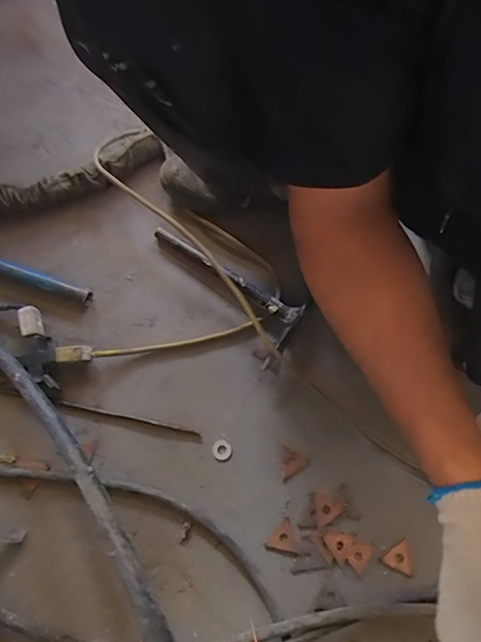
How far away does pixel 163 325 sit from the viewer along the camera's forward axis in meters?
0.613

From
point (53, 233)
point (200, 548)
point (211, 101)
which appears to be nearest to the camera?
point (211, 101)

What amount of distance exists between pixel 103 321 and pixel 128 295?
5.0 cm

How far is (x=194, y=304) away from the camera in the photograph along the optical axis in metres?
0.623

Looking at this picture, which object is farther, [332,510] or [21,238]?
[21,238]

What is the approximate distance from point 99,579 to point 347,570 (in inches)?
11.70

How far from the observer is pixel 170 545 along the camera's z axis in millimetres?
530

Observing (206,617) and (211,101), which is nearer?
(211,101)

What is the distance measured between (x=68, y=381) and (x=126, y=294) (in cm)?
14.0

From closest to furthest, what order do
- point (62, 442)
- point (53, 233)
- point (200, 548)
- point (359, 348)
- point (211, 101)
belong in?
point (211, 101) → point (359, 348) → point (62, 442) → point (200, 548) → point (53, 233)

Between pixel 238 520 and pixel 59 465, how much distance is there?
0.757 feet

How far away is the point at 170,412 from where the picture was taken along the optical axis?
573 mm

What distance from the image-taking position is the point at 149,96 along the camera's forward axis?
0.913 ft

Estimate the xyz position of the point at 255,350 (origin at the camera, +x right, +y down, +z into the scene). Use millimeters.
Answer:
(20, 40, 600)

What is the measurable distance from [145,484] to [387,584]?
1.015 ft

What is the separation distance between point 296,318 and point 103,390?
271mm

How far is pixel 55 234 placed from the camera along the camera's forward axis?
0.658 meters

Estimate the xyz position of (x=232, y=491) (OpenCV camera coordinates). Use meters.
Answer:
(-0.010, 0.210, 0.550)

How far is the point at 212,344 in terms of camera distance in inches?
23.71

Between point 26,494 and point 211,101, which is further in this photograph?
point 26,494

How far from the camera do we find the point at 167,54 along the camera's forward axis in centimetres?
25.3

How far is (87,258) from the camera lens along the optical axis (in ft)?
2.163

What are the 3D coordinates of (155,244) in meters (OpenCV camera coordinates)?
(-0.126, -0.113, 0.660)
